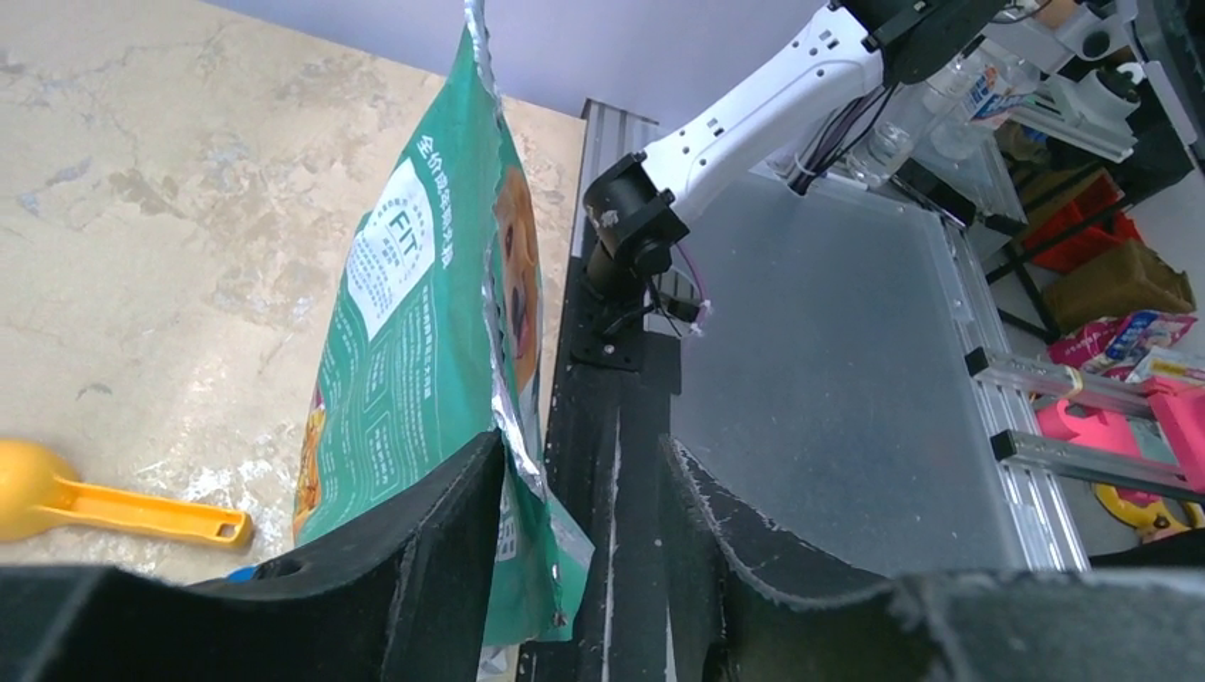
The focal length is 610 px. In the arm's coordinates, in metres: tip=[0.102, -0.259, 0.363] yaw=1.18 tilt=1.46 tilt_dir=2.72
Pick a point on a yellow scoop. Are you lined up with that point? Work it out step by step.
Yellow scoop: pixel (47, 500)
Spot straight below the gripper: (455, 657)
Offset right in the picture ≈ -0.264 m
Offset up in the picture ≈ 0.074 m
Picture right, in the arm's axes = (cos(yaw), sin(yaw)) = (cos(1.18), sin(1.18)) = (0.381, 0.925)
Picture up, in the arm's axes = (-sin(yaw), cos(yaw)) = (-0.925, 0.381)
Move = offset right × picture right + offset up × picture up = -0.264 × (0.381, 0.925) + 0.074 × (-0.925, 0.381) = (-0.169, -0.216) m
Goal = tip + move = (0.102, -0.259) + (-0.169, -0.216) = (-0.067, -0.475) m
Distance to move = √((-0.169)² + (-0.216)²) = 0.274 m
Lined up (within 0.02 m)? 0.274 ≥ 0.02, so no
